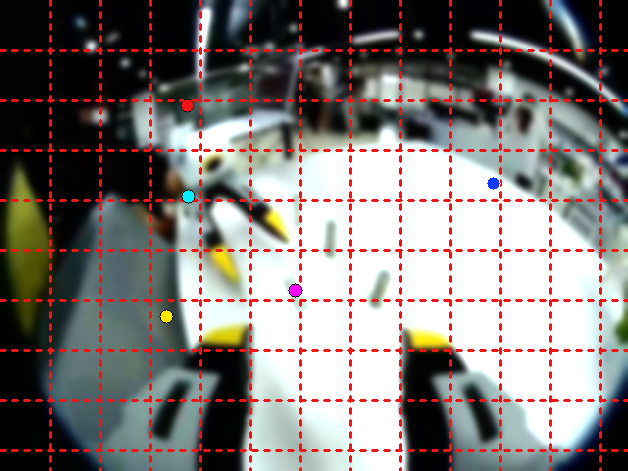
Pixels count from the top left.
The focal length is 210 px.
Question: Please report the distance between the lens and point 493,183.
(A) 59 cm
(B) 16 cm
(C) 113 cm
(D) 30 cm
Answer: A

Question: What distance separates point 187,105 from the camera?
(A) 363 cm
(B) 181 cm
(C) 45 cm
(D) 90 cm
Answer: A

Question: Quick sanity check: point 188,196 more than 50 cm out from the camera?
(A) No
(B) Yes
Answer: A

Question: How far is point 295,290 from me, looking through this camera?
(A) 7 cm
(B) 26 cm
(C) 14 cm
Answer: B

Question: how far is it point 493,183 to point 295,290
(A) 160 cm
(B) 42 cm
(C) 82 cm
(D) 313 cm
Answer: C

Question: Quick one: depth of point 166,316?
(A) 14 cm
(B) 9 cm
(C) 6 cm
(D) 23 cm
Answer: D

